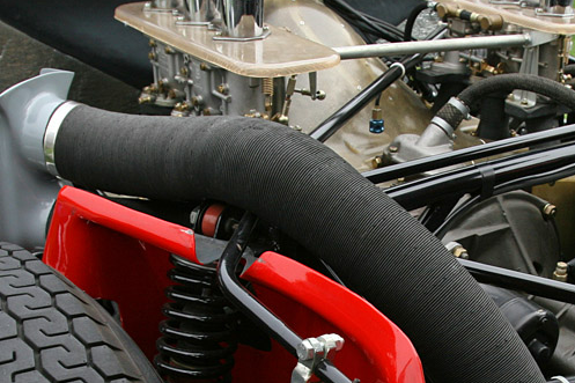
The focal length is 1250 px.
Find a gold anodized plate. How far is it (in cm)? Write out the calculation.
Position in the image: (230, 52)
Edge pixels: (115, 17), (340, 61)
Size in pixels = √((340 − 115)² + (61 − 17)²) = 229 px
Actual size ≈ 28.5 cm
Distance = focal length × actual size ÷ size in pixels = 1250 × 28.5 ÷ 229 = 155.6 cm
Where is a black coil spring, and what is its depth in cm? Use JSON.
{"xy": [197, 339], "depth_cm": 117.4}
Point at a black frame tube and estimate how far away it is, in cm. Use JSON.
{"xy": [526, 141], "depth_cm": 153.8}
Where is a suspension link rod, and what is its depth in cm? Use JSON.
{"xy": [267, 316], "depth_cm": 102.8}
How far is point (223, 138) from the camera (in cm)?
112.0
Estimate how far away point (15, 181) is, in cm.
134.0
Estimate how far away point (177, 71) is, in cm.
168.9
